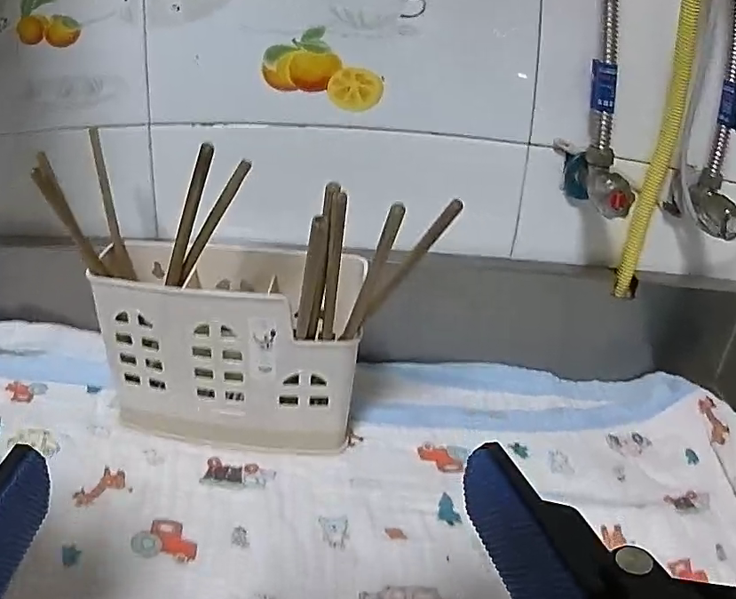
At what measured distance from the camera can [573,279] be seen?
19.39 inches

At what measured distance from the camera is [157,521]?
0.337 m

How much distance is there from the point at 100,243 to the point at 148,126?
0.120 meters

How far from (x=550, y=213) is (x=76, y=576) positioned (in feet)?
1.582

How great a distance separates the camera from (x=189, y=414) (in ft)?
1.311

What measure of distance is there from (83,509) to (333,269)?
0.810 feet

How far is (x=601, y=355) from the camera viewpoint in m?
0.535

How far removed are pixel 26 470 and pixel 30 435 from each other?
0.371 metres

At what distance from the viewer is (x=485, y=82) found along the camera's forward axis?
0.428 meters

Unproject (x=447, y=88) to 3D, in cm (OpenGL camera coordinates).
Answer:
(7.2, 17.3, -43.0)

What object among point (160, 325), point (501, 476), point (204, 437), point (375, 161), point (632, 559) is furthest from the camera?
point (375, 161)

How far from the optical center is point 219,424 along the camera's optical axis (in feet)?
1.320

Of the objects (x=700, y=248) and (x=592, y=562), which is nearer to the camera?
(x=592, y=562)

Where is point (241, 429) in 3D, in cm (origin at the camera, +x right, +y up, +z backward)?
(-9.6, -10.1, -40.4)

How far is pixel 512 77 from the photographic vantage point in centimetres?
42.7

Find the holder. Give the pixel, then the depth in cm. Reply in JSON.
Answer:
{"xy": [223, 371], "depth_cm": 37.6}

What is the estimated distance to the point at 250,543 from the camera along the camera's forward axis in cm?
33.4

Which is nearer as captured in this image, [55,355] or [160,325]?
[160,325]
